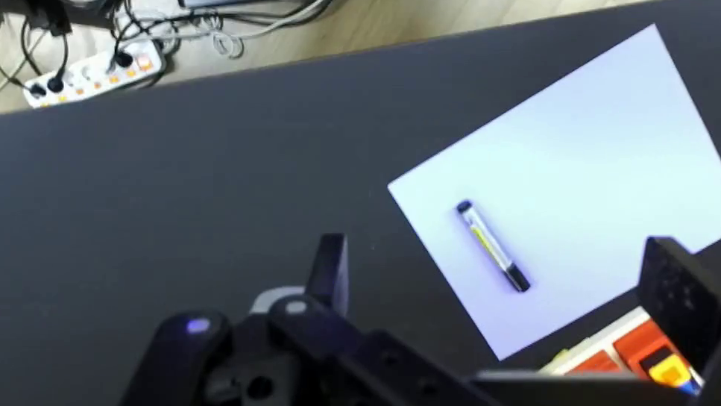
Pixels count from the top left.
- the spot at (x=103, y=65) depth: 53.4 inches
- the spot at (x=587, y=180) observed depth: 23.3 inches
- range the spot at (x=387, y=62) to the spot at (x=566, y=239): 11.1 inches
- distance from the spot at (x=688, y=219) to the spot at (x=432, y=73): 13.3 inches
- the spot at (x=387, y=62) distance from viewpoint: 22.1 inches
